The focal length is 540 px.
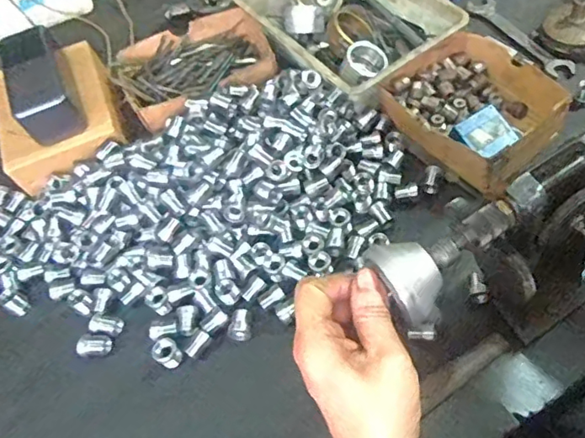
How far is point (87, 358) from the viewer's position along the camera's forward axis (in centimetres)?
51.5

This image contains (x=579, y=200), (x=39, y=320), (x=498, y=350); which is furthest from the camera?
(x=39, y=320)

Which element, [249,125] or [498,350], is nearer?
[498,350]

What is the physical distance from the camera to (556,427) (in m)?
0.504

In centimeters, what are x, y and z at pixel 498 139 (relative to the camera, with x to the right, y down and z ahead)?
(20.9, -8.1, 53.1)

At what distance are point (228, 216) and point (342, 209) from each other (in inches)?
4.40

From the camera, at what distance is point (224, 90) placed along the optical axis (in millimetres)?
621

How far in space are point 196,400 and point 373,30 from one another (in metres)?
0.471

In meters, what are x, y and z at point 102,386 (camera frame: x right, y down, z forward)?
(-0.163, 0.146, 0.502)

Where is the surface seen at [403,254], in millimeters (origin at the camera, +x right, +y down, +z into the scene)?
(64, 20, 309)

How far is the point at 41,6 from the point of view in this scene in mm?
821

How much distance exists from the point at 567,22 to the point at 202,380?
1.839 ft

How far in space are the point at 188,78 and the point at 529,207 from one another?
47.8 cm

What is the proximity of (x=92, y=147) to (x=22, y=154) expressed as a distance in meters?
0.070

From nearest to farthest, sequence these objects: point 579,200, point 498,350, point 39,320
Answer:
point 579,200 < point 498,350 < point 39,320

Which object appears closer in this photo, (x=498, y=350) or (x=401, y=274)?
(x=401, y=274)

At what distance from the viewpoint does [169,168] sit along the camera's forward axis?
55.3cm

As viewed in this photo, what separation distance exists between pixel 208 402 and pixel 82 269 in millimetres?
193

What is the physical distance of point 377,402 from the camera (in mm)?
272

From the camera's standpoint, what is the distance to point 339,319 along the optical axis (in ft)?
1.047

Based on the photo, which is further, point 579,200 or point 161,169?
point 161,169

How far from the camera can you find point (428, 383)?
0.434 meters

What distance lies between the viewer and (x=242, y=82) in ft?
2.080
